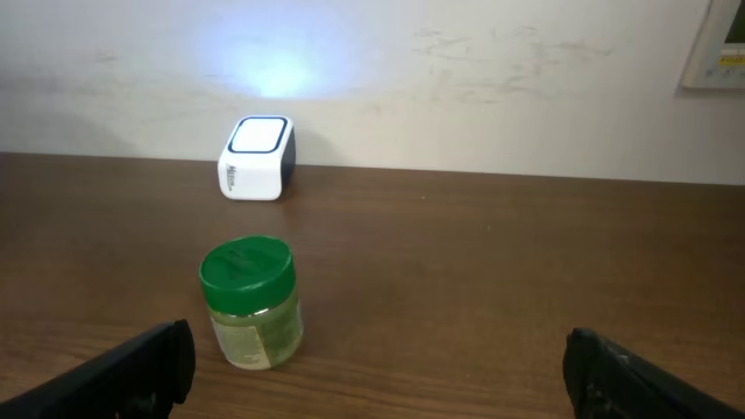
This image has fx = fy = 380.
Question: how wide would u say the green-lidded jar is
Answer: 6 cm

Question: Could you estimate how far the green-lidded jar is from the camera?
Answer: 26 cm

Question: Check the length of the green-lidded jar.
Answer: 10 cm

